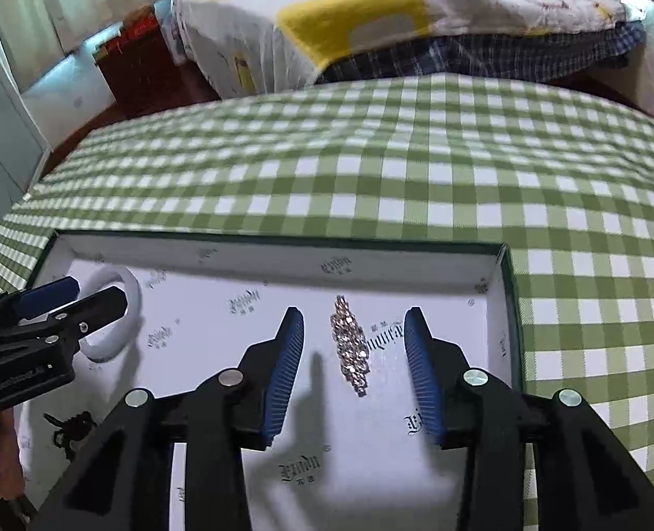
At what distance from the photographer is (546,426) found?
6.1cm

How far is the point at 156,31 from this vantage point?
4.389 feet

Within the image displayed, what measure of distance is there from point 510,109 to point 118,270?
36.1cm

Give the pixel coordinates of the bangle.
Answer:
[134,318]

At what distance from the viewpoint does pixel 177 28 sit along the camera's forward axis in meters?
1.523

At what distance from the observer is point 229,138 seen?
0.926 feet

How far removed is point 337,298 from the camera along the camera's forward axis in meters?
0.161

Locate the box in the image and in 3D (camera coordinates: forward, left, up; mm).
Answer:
(277, 255), at (157, 25, 5)

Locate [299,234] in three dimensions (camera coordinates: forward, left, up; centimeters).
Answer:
(19.2, 1.7, 1.8)

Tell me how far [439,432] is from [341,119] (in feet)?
0.882

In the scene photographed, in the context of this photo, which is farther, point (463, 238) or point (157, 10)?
point (157, 10)

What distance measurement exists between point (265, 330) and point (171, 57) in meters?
2.114

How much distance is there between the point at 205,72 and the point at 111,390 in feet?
4.481

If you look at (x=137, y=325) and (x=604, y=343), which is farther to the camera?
(x=137, y=325)

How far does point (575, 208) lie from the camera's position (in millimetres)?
153

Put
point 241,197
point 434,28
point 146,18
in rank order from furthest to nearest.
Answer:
point 146,18
point 434,28
point 241,197

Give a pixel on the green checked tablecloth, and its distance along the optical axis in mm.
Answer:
(590, 265), 138 mm

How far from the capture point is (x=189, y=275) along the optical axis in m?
0.190

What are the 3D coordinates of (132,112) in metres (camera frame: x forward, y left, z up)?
(1.648, 1.296, 0.951)

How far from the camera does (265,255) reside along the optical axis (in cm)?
16.0
